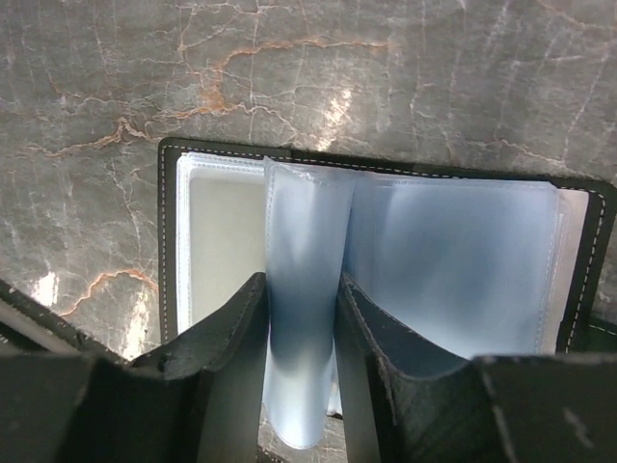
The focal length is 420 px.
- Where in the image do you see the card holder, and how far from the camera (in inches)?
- (216, 231), 6.7 inches
